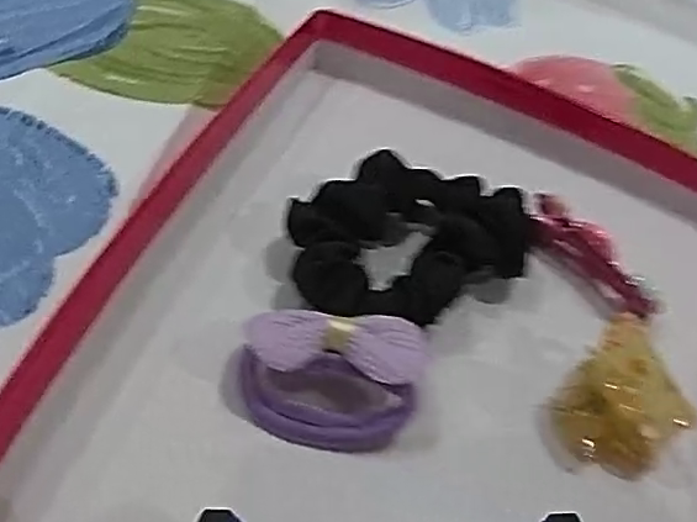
the small charm at (x=619, y=404), width
Answer:
Maybe 3.7 centimeters.
Quick one: depth of the black scrunchie?
Answer:
Depth: 23.2 centimeters.
Give the 3D distance separating the black scrunchie at (x=482, y=232) and the small charm at (x=619, y=404).
Answer:
6.7 centimeters or so.
